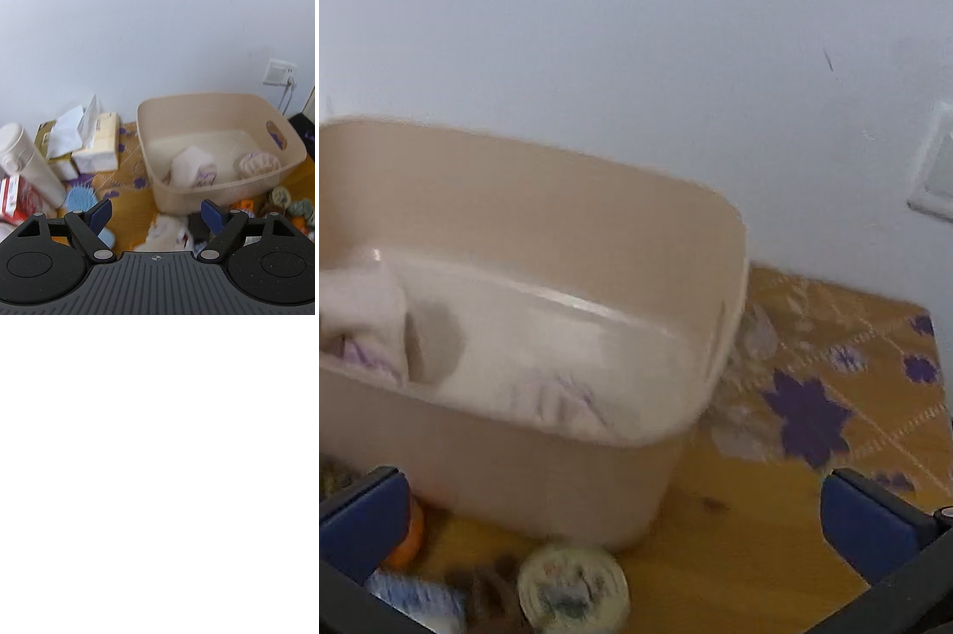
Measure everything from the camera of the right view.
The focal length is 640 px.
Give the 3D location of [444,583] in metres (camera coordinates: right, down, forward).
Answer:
(-0.092, 0.129, 0.282)

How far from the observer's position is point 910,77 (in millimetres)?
396

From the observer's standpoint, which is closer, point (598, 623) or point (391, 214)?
point (598, 623)

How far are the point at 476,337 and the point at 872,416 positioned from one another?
0.893ft

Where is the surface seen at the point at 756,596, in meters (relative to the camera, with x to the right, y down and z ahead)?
(0.064, 0.146, 0.311)

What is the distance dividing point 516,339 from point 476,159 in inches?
4.76

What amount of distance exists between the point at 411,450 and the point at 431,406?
0.049m

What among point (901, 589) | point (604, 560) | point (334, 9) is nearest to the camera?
point (901, 589)

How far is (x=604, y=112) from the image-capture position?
45.9 centimetres

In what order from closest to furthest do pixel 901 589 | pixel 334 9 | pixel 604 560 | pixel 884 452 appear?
1. pixel 901 589
2. pixel 604 560
3. pixel 884 452
4. pixel 334 9

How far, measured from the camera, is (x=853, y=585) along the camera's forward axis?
31.9 cm

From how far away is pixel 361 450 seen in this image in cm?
29.1

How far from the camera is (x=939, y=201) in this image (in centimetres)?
44.9

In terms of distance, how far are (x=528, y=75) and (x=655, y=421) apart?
26.9 cm

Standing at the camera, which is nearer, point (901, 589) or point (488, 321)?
point (901, 589)

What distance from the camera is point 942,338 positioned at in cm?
53.0

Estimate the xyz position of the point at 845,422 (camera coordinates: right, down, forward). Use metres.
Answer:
(0.140, 0.070, 0.408)

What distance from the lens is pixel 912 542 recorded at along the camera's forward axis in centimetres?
9.4

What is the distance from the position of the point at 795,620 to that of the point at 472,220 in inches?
12.85

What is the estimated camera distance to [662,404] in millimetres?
389

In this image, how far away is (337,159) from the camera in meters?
0.403

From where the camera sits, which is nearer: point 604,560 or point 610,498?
point 610,498

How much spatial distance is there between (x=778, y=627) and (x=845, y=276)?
307 millimetres
